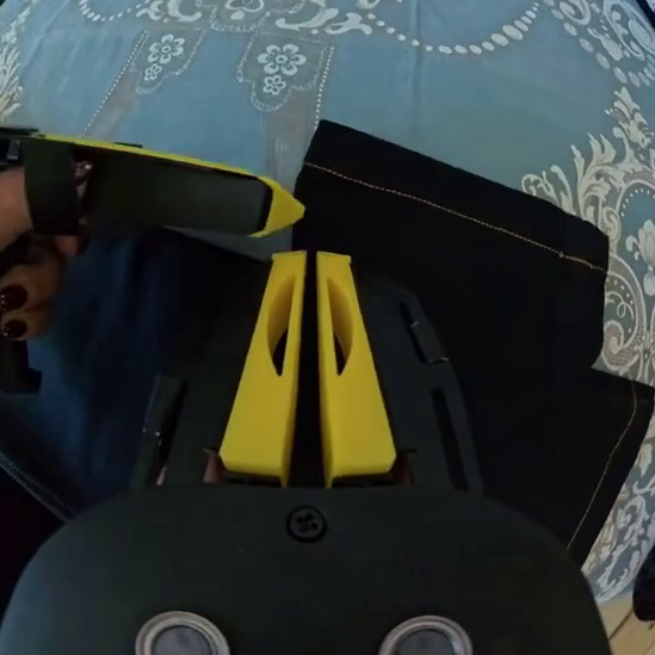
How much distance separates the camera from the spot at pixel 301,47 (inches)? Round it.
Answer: 7 inches.
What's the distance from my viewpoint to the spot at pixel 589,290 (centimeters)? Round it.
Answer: 19 centimeters.
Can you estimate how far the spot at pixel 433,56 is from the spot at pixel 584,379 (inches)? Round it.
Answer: 10 inches.
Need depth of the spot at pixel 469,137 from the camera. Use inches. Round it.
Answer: 8 inches.
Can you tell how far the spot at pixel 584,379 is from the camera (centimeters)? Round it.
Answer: 19 centimeters.
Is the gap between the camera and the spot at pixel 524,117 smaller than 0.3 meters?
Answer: Yes.
